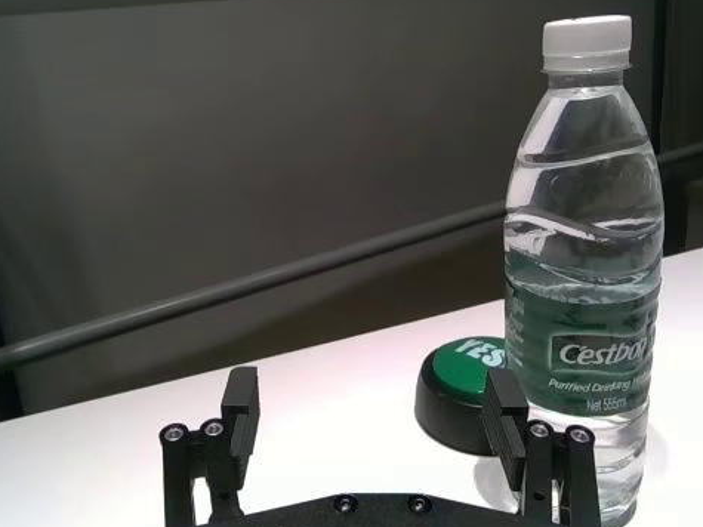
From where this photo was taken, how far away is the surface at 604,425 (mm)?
The camera is 241 millimeters from the surface at 604,425.
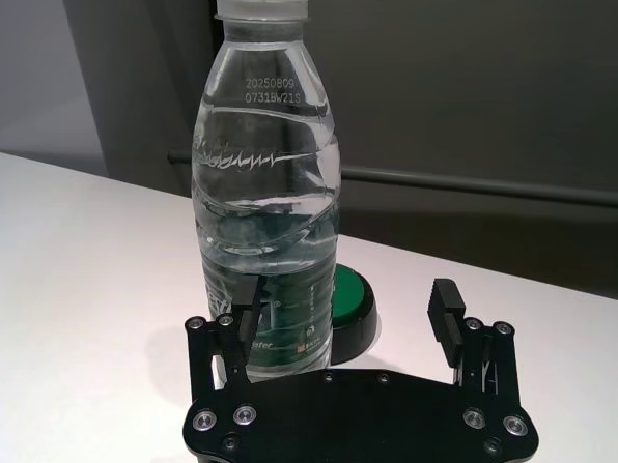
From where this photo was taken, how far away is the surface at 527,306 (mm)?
The camera is 319 millimeters from the surface at 527,306.
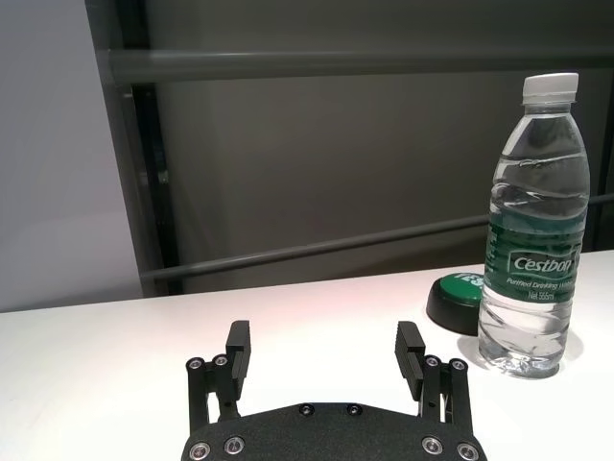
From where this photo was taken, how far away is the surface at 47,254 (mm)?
The camera is 462 millimeters from the surface at 47,254.
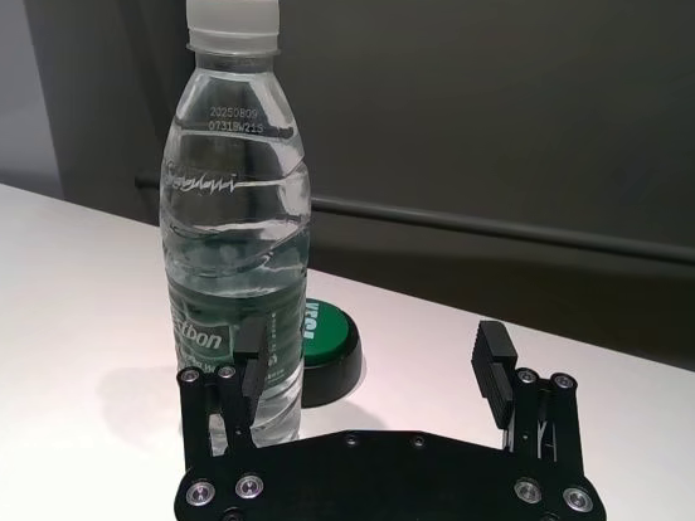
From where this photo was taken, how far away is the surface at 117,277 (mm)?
The camera is 408 millimeters from the surface at 117,277.
